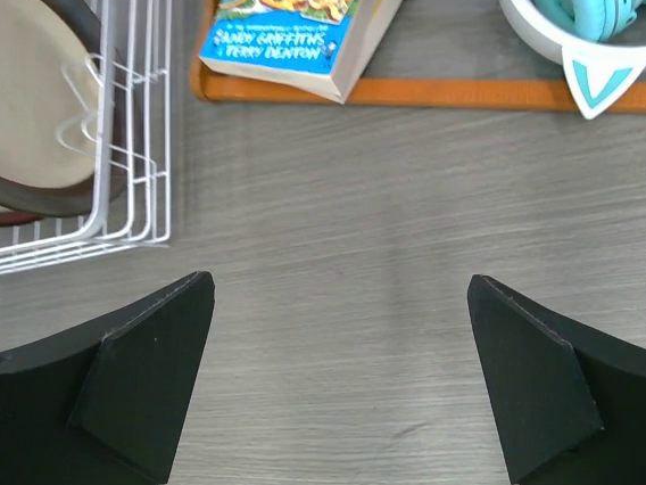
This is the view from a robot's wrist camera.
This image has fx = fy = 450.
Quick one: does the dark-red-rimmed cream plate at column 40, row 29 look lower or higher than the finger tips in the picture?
In the picture, the dark-red-rimmed cream plate at column 40, row 29 appears higher than the finger tips.
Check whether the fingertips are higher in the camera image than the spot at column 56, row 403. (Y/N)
Y.
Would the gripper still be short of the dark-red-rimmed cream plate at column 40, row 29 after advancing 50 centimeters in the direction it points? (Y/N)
N
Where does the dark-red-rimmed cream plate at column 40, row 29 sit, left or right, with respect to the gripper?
For the dark-red-rimmed cream plate at column 40, row 29, it's left.
